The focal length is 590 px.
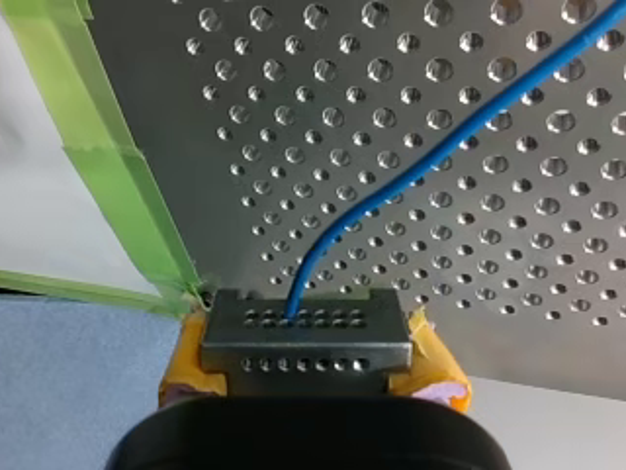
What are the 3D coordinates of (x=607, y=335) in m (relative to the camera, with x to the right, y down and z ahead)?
(0.139, 0.048, 0.283)

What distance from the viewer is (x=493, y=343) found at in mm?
314

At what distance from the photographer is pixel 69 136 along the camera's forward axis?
285 millimetres

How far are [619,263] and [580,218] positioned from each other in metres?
0.03

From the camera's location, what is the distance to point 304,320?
0.12 m

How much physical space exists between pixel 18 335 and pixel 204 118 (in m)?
0.32

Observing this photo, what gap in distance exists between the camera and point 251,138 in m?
0.25

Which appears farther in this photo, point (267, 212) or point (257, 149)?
point (267, 212)

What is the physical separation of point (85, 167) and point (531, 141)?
0.21 metres

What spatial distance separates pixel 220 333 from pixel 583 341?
0.23 m

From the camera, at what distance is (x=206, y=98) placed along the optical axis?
0.24 metres

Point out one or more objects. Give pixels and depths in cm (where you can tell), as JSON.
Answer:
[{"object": "perforated table", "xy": [562, 243], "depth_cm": 24.8}, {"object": "thin blue cable", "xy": [464, 126]}]

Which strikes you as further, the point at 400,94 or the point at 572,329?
the point at 572,329

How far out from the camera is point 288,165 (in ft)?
0.85

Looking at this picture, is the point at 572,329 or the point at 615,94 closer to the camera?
the point at 615,94

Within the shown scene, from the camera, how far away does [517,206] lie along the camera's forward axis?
0.788 ft

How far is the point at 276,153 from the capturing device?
0.26m

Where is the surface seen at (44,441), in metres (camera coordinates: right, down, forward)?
(-0.261, 0.200, 0.561)
